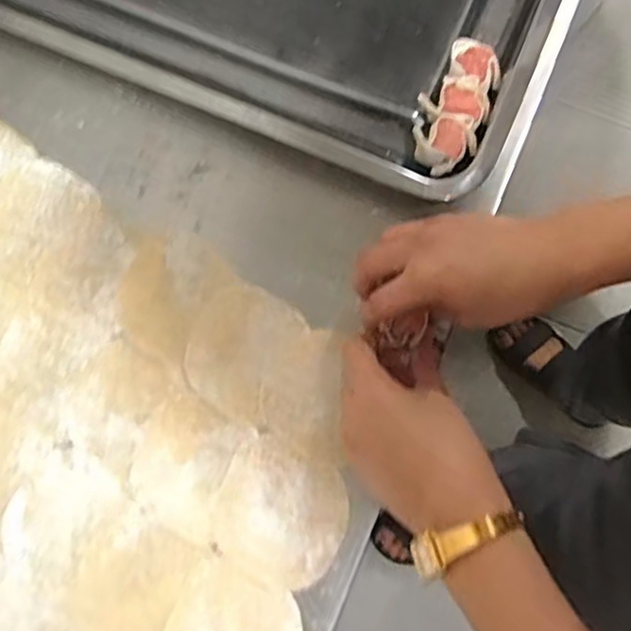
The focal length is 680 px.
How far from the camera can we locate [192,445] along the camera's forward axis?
1.533 ft

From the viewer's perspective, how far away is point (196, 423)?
1.534 ft

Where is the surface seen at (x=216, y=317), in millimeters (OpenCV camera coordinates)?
(-64, -2, 468)

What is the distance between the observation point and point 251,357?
466 millimetres

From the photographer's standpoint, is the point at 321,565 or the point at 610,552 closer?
the point at 321,565

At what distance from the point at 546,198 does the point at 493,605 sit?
3.292 feet

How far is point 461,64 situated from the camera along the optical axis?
0.43 m

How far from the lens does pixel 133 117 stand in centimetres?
49.1

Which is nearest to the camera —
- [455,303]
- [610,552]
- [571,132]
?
[455,303]

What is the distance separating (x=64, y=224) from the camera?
1.586 feet

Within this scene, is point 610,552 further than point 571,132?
No

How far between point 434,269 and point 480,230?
36 millimetres

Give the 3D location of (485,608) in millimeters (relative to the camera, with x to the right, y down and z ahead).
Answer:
(82, 133, 356)

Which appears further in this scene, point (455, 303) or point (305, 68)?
point (305, 68)

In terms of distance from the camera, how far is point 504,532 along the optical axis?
35.8cm

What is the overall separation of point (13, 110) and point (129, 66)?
0.11m

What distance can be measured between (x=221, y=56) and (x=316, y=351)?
0.733 ft

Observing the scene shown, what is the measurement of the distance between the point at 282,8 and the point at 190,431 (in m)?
0.30

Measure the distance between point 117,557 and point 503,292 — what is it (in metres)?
0.29

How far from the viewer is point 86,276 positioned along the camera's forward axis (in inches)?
18.93

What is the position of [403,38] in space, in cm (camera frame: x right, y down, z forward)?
(6.4, -20.2, 46.8)

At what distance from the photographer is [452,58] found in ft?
1.43

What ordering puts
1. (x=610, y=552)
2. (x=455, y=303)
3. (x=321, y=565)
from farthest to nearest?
1. (x=610, y=552)
2. (x=321, y=565)
3. (x=455, y=303)
